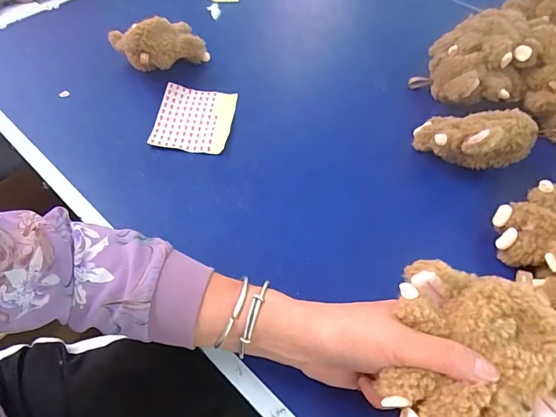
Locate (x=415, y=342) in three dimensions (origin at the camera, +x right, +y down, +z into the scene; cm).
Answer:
(8.8, 8.9, 26.9)

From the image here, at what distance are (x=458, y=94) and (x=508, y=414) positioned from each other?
0.395m

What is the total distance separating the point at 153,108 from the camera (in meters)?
0.503

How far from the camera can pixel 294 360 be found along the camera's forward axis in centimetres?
29.6

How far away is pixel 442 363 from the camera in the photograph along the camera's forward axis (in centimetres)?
26.3

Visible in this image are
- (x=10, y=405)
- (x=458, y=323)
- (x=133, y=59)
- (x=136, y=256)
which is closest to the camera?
(x=458, y=323)

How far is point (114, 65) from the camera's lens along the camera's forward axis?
533mm

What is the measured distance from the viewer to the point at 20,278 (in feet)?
0.844

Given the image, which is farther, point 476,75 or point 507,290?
point 476,75

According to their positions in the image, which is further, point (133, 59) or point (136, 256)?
point (133, 59)

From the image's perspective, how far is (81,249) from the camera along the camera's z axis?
300mm

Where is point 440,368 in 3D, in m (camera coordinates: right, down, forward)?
(0.101, 0.103, 0.264)

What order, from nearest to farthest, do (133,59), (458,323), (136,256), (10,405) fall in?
1. (458,323)
2. (136,256)
3. (10,405)
4. (133,59)

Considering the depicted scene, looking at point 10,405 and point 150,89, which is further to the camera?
point 150,89

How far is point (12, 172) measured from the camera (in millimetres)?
716

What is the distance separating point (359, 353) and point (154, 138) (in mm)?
345

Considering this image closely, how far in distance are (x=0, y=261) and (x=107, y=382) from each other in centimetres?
21.6

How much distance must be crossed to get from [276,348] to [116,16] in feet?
2.174

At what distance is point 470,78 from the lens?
526mm

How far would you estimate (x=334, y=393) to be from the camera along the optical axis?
323 mm

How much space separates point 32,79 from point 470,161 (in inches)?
23.02

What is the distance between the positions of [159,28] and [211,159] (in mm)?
195

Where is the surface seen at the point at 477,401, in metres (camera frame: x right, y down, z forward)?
(0.119, 0.119, 0.256)
